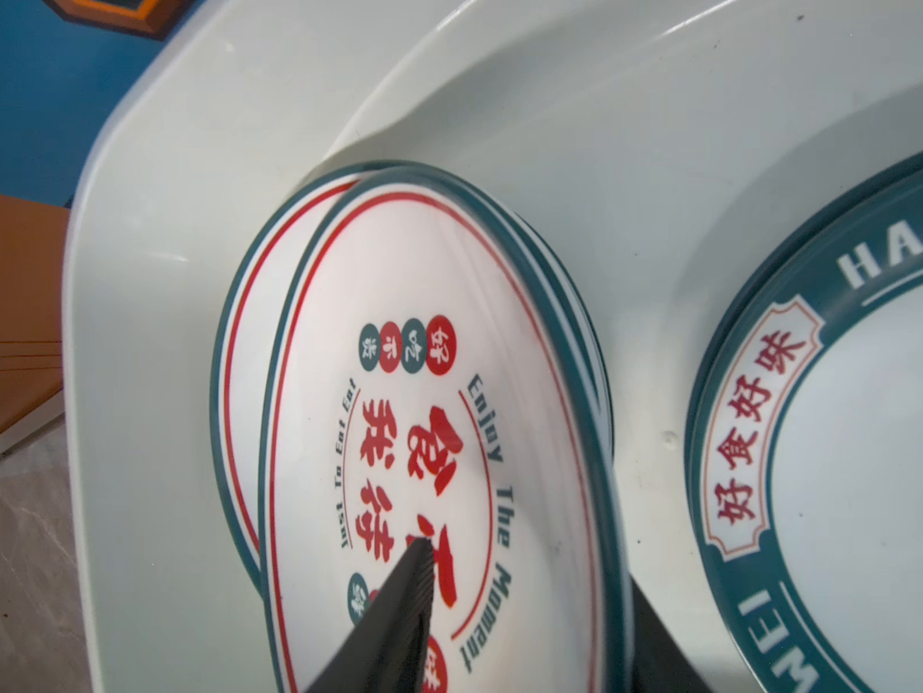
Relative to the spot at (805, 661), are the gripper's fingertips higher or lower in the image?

higher

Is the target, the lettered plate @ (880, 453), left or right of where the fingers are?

right

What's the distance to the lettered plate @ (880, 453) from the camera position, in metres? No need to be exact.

about 0.11m

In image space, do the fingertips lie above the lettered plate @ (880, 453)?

no

